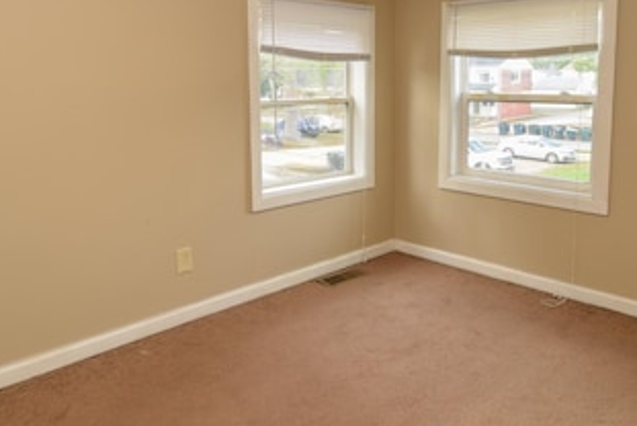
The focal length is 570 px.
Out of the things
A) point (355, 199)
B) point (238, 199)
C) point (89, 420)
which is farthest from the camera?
point (355, 199)

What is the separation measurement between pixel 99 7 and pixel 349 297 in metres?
2.14

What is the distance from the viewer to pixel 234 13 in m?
3.06

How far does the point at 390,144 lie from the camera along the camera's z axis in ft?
13.8

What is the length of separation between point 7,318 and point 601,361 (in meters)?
2.71

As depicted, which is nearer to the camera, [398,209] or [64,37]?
[64,37]

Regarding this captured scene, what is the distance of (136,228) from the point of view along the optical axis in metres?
2.92

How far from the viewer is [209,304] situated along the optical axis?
10.8ft

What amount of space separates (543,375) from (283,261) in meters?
1.61

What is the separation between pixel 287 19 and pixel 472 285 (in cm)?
202

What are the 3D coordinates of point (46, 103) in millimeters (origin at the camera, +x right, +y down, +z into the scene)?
(-1210, -495, 2486)

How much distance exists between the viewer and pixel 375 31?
12.7ft

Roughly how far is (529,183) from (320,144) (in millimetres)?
1374

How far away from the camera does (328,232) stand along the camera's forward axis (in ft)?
12.8

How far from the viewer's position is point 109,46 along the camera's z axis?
2.63m

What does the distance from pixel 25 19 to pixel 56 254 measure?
1.06m

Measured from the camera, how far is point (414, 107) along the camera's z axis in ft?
13.2

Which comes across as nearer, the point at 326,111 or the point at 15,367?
the point at 15,367

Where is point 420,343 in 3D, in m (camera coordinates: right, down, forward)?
(0.51, 0.63, 3.01)

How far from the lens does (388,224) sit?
4351 mm

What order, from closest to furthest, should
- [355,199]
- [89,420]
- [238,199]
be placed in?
[89,420] < [238,199] < [355,199]

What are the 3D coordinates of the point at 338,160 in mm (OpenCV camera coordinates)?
(145, -388, 4028)

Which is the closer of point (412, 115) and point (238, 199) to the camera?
point (238, 199)
